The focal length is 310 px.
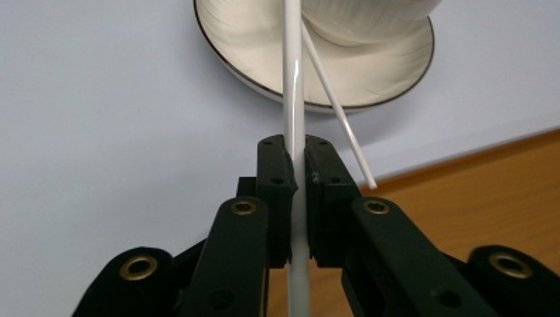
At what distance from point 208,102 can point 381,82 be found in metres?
0.129

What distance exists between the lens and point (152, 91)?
0.209 m

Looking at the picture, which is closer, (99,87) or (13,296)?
(13,296)

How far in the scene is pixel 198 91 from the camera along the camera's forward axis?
216 millimetres

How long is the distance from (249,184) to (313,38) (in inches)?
7.47

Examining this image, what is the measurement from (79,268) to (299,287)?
0.130m

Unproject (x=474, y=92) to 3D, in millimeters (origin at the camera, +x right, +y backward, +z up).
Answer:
(162, -260, 55)

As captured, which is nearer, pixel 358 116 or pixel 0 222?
pixel 0 222

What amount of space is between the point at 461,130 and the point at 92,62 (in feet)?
0.909

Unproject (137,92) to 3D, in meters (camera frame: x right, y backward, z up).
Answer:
(-0.097, -0.207, 0.045)

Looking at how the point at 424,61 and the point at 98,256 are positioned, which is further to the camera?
the point at 424,61

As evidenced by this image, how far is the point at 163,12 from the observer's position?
0.245 meters

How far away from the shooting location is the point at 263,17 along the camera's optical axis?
0.250 meters

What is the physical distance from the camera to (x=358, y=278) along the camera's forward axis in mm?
76

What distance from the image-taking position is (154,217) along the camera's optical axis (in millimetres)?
173

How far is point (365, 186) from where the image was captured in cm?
19.6

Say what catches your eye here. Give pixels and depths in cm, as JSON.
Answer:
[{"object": "plate", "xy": [255, 40], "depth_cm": 23.7}, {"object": "white chopstick", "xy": [293, 98], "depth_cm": 10.2}]

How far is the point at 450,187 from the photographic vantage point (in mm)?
210
